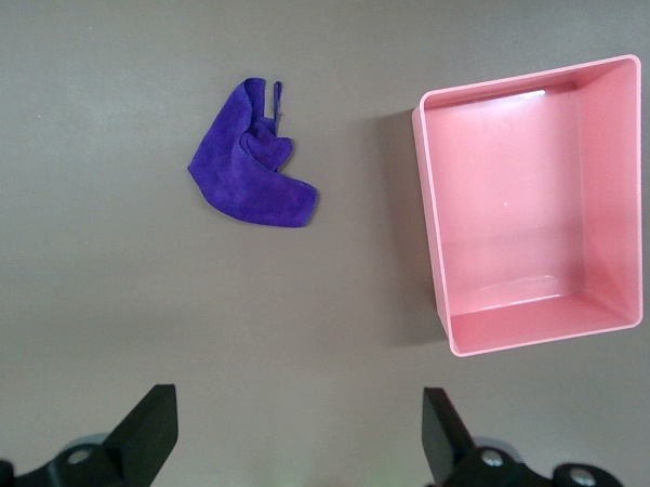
dist point (223, 412) to point (233, 449) in centimetres? Round it. -> About 7 cm
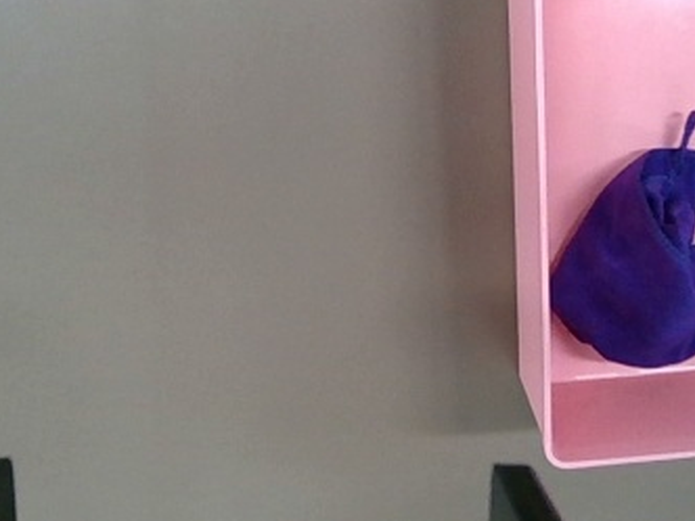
dist point (36, 109) to point (237, 86) in centimetres? Round it. -> About 14 cm
